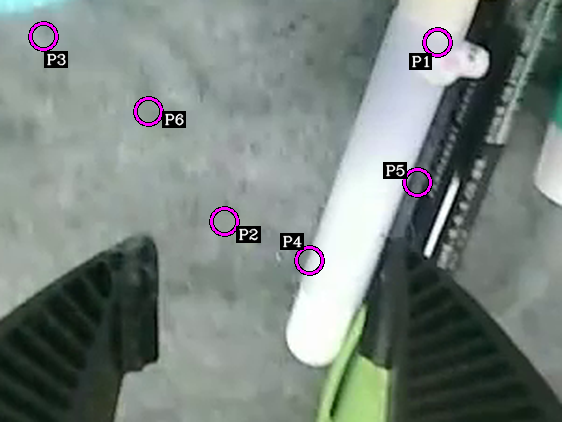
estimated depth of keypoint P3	14.4 cm
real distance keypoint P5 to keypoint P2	3.7 cm
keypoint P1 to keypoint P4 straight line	5.1 cm
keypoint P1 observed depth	13.7 cm
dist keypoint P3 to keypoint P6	2.3 cm
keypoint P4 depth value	16.6 cm
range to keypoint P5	15.4 cm
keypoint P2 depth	16.3 cm
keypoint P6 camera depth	15.1 cm
